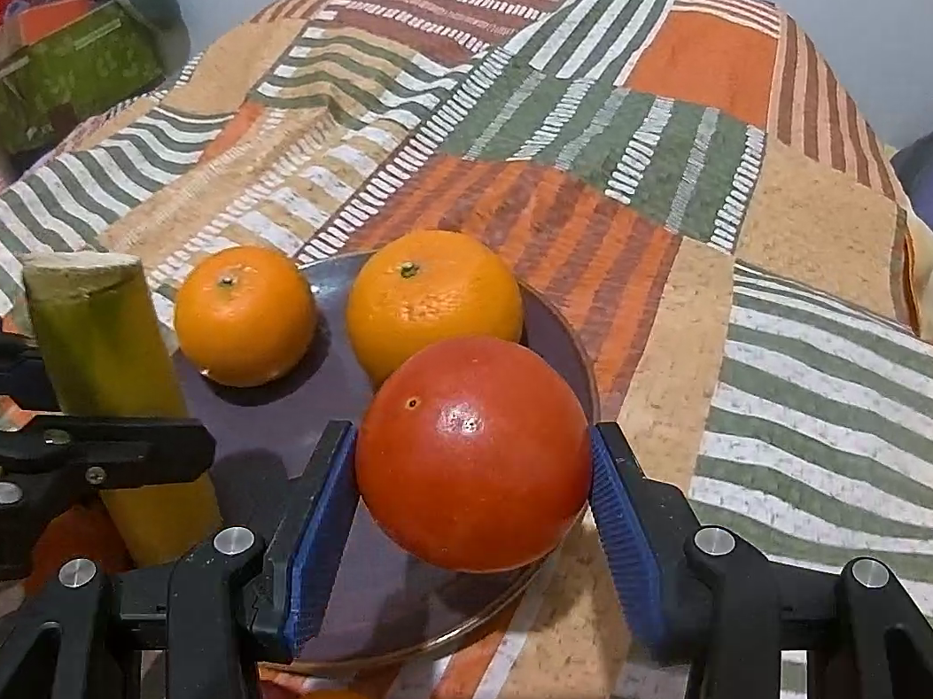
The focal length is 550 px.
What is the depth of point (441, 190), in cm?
31.3
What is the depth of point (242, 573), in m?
0.068
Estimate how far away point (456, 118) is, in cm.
35.9
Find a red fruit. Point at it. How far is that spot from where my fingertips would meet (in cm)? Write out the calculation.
Where the fingertips would meet: pixel (472, 455), depth: about 12.9 cm
Red fruit: pixel (471, 452), depth: about 9.2 cm
Ahead = object depth - fingertip depth = 9.2 - 12.9 = -3.7 cm
Right of the fingertips: about -0.1 cm
Down from the fingertips: about -1.1 cm
Distance = sqrt(ahead^2 + right^2 + down^2) = sqrt((-3.7)^2 + (-0.1)^2 + (-1.1)^2) = 3.9 cm
